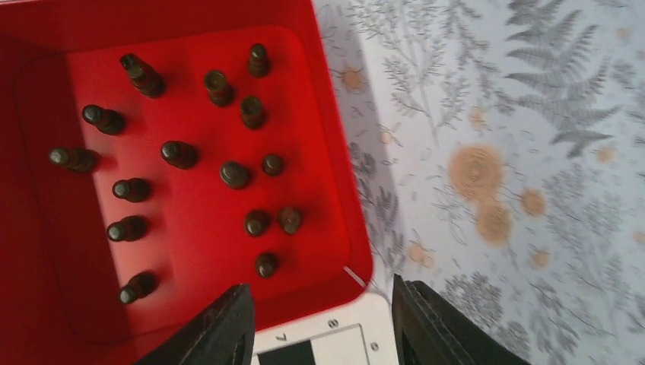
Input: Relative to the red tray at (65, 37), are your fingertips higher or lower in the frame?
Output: lower
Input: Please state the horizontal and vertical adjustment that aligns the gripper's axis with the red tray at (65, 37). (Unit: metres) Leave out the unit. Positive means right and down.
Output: [-0.157, -0.069]
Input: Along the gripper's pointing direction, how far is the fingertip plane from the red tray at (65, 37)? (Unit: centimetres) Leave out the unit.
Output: 13.2
